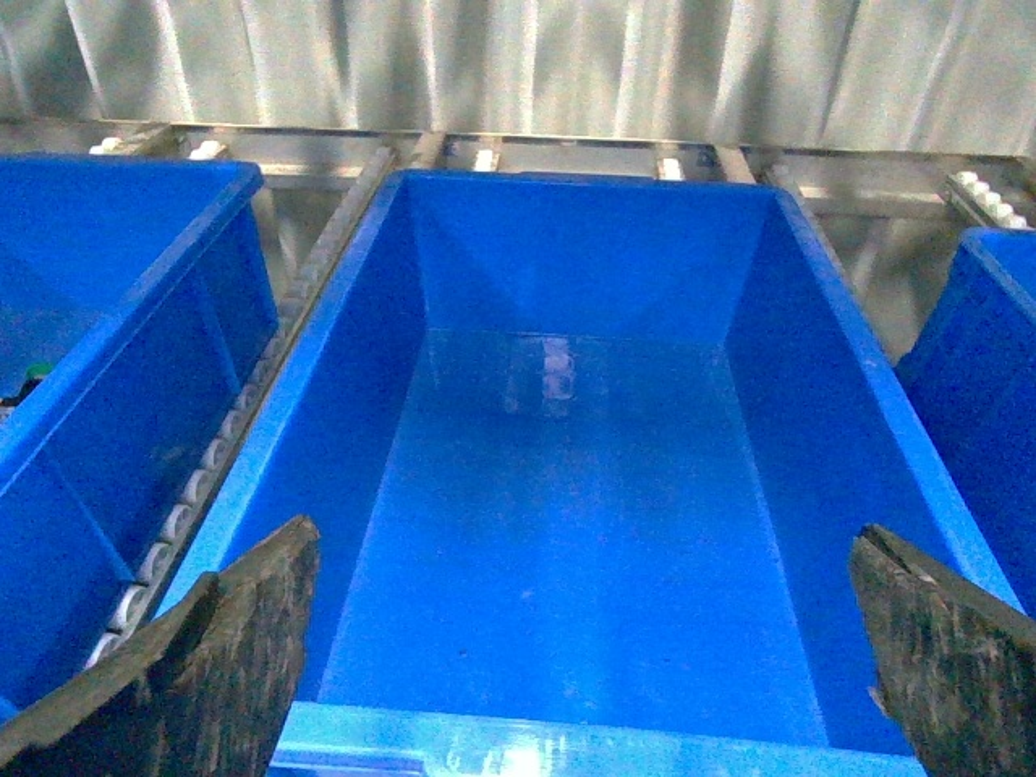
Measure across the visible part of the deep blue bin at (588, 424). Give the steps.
True span ~ 36.1 cm
Edge pixels: (232, 472), (948, 474)
Span in pixels = sqrt((948 - 232)**2 + (474 - 472)**2) = 716 px
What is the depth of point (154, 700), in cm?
6.5
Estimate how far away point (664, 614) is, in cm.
44.7
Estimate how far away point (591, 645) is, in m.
0.430
